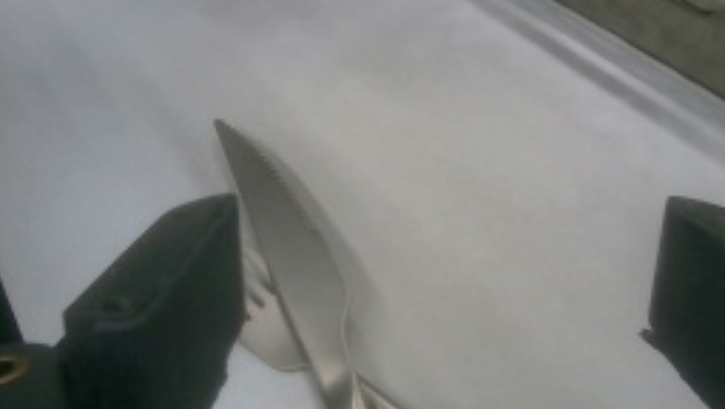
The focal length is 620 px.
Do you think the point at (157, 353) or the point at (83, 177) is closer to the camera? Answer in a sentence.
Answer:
The closer one is the point at (157, 353).
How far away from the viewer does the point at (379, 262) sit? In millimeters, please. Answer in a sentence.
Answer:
The point at (379, 262) sits about 206 millimetres away.
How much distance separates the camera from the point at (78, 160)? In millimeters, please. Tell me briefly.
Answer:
Roughly 257 millimetres from the viewpoint.
